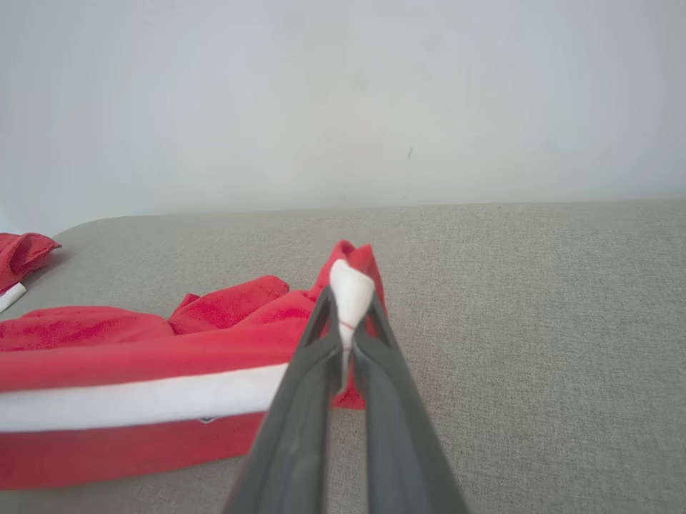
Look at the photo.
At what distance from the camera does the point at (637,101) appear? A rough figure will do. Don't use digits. three hundred forty-seven millimetres
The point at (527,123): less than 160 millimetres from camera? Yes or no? no
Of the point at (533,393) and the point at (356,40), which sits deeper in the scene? the point at (356,40)
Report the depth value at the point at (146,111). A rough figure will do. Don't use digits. five hundred eighty millimetres
